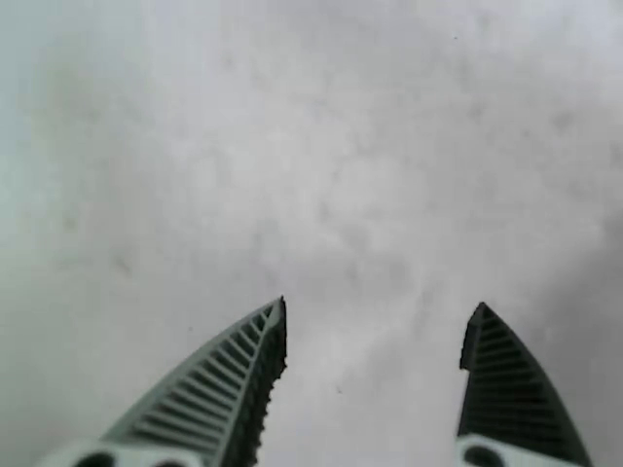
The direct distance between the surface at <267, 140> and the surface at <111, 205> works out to 0.056 metres.
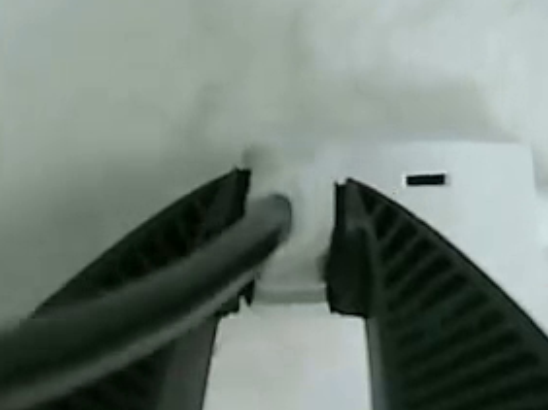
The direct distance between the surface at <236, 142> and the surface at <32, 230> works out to 0.041 metres.
